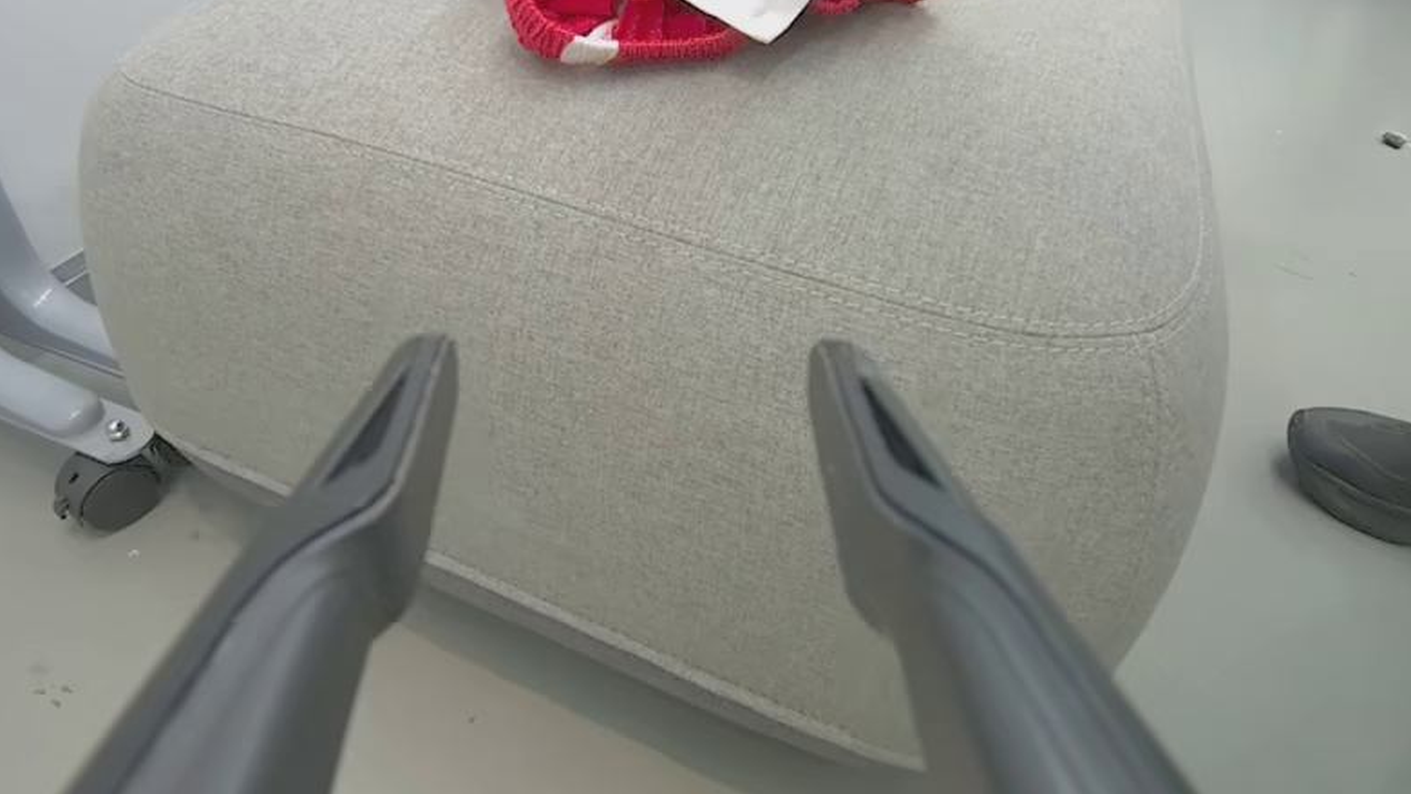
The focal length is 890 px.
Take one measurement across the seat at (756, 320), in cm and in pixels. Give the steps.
Real size: about 52.8 cm
Opposite edges: (165, 432), (1217, 234)
Apparent size = sqrt((1217 - 165)^2 + (432 - 234)^2) = 1070 px
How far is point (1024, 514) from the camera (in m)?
0.307
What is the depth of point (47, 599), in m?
0.554
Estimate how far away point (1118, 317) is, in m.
0.303
